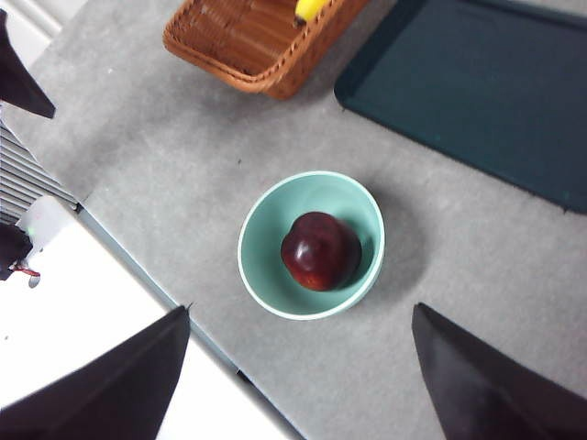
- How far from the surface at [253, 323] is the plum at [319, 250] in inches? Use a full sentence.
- distance from the plum at [319, 250] to the surface at [253, 323] is roughly 4.2 inches
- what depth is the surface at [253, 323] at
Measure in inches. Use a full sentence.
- Relative to the camera, the surface at [253, 323] sits at a depth of 14.4 inches.
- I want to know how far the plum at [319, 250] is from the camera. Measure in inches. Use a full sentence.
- From where the picture was taken, the plum at [319, 250] is about 12.0 inches away.
